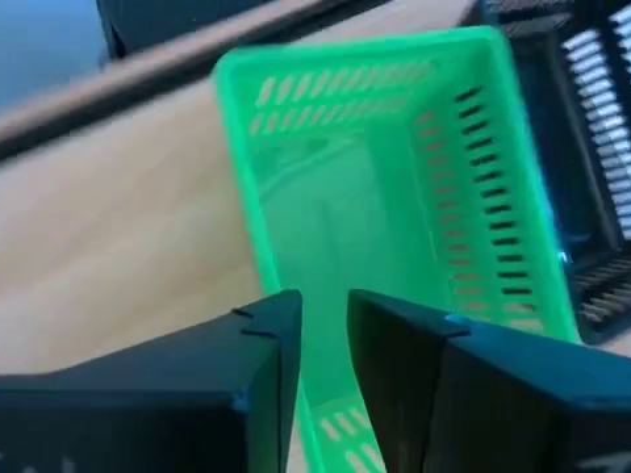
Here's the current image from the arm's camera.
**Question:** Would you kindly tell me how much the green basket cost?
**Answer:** I can't tell what the green basket cost from a photo.

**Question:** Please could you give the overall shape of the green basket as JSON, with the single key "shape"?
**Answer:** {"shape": "rectangular"}

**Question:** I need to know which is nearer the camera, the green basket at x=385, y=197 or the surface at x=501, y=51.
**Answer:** The surface at x=501, y=51.

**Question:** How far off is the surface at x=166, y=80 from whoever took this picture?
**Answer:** Roughly 20.7cm.

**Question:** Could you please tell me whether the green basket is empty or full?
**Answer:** It looks empty

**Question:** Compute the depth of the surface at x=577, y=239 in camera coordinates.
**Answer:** Roughly 26.8cm.

